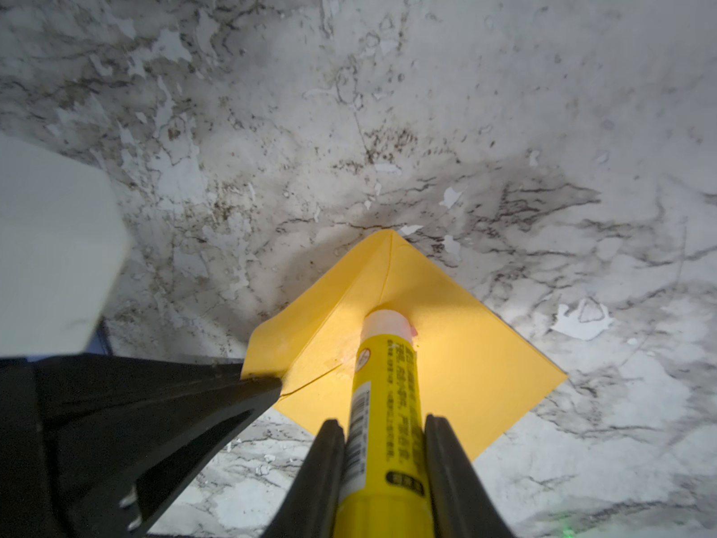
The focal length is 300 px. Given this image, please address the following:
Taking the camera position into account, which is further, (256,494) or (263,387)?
(256,494)

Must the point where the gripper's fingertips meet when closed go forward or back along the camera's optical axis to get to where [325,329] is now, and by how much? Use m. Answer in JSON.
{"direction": "forward", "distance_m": 0.039}

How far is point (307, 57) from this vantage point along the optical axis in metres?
0.115

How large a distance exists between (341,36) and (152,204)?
10.5 cm

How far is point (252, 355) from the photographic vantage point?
0.429 feet

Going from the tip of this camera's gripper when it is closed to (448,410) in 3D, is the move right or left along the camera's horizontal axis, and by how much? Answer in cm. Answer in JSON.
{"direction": "right", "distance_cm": 3.8}

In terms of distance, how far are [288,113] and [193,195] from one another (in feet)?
0.179

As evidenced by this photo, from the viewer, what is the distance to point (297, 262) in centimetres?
14.0

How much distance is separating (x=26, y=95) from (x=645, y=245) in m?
0.264

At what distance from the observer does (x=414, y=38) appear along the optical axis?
0.356 ft

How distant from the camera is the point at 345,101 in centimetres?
11.8

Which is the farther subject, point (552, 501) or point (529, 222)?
point (552, 501)

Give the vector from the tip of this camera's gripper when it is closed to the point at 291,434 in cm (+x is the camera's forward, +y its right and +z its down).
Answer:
(7.7, -4.4, 3.6)

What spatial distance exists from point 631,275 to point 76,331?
18.4 cm

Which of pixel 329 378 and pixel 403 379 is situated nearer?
pixel 403 379

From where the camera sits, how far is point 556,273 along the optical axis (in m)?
0.127

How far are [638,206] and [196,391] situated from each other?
0.183 meters

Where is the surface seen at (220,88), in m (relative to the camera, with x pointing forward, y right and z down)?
(0.122, -0.054, -0.066)

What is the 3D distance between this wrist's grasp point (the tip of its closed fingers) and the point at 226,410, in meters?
0.058

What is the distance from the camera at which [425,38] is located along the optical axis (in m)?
0.108

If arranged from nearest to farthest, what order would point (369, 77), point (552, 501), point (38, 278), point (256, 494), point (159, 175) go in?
point (38, 278) < point (369, 77) < point (159, 175) < point (552, 501) < point (256, 494)

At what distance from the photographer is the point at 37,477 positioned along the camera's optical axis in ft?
0.252

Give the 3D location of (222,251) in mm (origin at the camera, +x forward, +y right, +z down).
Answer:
(143, -62, -8)

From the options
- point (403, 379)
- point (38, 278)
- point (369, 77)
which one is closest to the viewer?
point (38, 278)

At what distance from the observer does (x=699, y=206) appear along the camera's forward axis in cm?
11.3

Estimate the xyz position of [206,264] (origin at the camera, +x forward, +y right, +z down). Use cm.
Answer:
(14.6, -7.1, -0.2)

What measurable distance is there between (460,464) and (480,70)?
0.119 m
